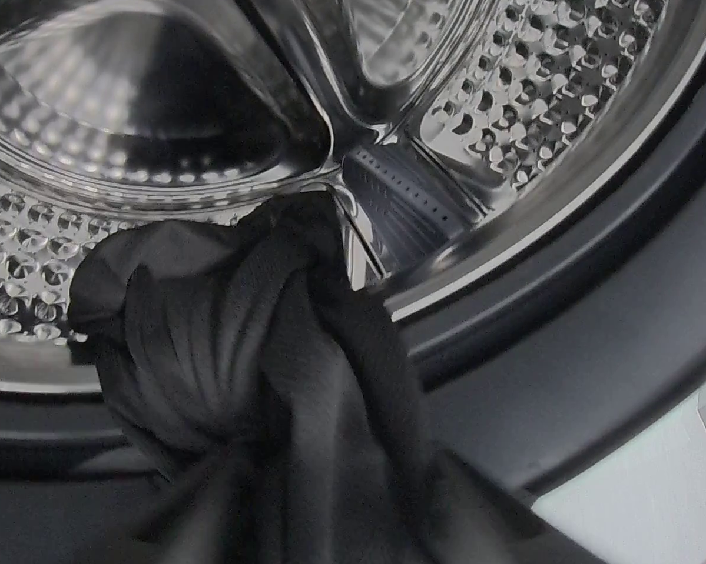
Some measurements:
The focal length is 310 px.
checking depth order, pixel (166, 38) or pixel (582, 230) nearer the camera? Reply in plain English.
The closer one is pixel (582, 230).

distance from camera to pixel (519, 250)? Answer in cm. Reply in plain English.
Estimated at 11 cm.

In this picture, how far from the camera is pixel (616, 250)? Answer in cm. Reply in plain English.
9 cm or so.

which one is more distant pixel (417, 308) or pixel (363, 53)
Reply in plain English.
The farther one is pixel (363, 53).

